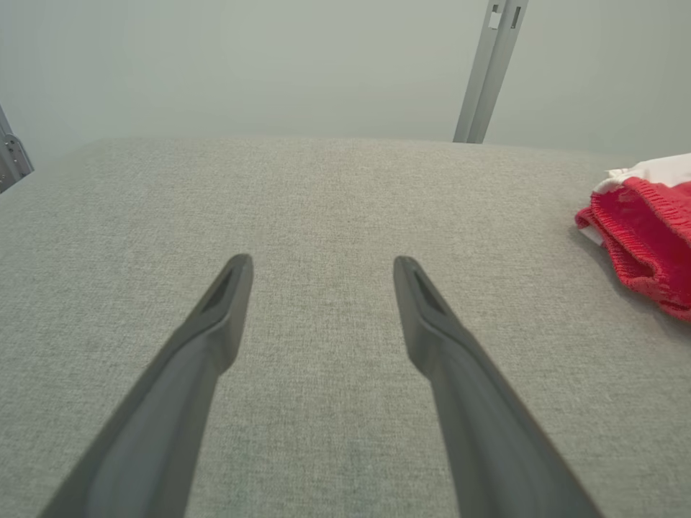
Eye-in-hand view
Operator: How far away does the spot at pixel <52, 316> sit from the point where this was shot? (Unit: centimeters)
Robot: roughly 19.0cm
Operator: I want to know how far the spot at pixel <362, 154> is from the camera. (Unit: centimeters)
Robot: roughly 38.1cm
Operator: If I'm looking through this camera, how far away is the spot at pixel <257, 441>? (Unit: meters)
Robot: roughly 0.157m
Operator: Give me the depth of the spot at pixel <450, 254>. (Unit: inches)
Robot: roughly 10.0in
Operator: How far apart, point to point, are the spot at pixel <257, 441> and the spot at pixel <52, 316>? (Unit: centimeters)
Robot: roughly 14.6cm
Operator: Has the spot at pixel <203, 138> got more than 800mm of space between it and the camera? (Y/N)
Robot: N
